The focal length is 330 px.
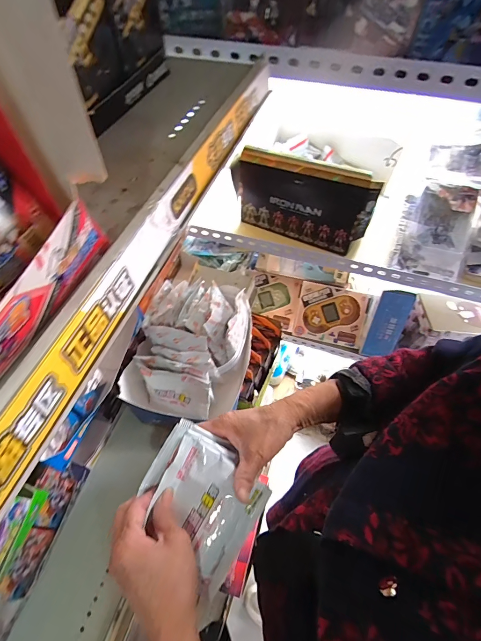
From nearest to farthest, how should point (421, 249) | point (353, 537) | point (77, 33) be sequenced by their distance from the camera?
point (353, 537) < point (77, 33) < point (421, 249)

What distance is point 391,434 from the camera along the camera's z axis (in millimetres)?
231

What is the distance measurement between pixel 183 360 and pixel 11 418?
0.329 meters

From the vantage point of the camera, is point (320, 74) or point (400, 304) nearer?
point (320, 74)

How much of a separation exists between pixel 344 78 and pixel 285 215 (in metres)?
0.261

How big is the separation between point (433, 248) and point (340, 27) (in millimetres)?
373

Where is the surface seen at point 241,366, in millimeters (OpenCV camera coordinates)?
(2, 74, 535)

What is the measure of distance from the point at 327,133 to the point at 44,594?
828mm

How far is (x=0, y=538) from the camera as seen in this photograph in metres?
0.310

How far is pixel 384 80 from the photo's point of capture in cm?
39.1

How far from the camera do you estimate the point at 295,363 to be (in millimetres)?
1366

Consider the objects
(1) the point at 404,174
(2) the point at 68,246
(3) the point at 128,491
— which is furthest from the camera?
(1) the point at 404,174

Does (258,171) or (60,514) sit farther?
(258,171)

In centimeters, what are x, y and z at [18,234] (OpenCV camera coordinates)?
(-10.7, -4.2, 15.9)

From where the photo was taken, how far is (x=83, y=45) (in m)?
0.261

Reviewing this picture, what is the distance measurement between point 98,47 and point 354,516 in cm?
40.9

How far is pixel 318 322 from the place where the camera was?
0.868 meters

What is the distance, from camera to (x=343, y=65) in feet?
1.281

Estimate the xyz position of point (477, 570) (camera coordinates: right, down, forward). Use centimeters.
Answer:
(12.3, 13.0, 17.2)

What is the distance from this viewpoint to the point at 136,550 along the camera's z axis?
26.7cm

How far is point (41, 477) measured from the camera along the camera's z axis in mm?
388

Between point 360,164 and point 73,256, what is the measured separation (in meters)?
0.698

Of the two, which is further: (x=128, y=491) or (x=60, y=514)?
(x=128, y=491)
